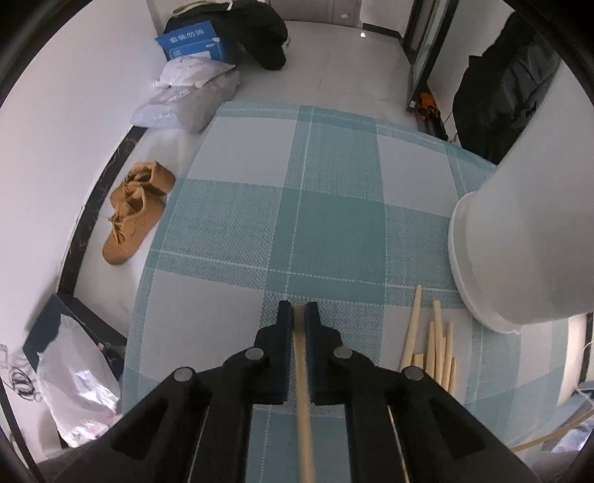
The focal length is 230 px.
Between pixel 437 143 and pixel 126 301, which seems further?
pixel 126 301

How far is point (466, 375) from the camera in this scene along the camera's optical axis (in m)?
0.110

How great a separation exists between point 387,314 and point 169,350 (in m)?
0.135

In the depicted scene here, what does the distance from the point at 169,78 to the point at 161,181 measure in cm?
54.1

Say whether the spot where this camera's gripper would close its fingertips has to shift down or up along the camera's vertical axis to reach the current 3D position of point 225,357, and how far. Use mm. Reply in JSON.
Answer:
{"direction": "down", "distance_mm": 25}

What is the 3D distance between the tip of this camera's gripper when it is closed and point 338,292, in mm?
27

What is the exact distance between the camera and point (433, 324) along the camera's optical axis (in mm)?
123

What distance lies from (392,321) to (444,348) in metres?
0.044

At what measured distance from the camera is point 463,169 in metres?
0.169

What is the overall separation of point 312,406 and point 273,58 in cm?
124.1

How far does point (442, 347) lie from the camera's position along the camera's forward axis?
4.60 inches

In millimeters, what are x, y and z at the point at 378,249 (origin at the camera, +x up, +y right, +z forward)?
(2, 52, 140)

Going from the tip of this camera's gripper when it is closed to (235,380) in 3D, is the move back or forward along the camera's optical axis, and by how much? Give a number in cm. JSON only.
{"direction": "back", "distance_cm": 6.6}

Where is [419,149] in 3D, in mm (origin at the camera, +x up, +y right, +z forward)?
(95, 113, 172)

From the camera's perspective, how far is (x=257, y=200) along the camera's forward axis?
0.486 ft

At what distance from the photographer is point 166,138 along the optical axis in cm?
72.3

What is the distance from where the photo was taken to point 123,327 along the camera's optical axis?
1.669ft

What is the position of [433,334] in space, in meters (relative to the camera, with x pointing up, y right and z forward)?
(-0.051, 0.087, 0.120)

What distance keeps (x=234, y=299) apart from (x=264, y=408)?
0.220ft

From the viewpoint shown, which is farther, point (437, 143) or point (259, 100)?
point (259, 100)

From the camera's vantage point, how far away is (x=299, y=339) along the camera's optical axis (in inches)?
4.43

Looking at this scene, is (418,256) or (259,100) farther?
(259,100)

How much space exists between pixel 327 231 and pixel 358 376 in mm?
94

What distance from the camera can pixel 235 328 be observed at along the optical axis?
12.2cm

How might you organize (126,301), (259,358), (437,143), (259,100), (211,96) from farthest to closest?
(259,100) → (211,96) → (126,301) → (437,143) → (259,358)

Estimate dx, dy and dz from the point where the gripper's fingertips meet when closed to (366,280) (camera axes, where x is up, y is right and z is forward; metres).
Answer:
(0.018, 0.043, 0.003)

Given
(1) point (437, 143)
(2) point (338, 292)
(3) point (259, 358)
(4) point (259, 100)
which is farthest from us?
(4) point (259, 100)
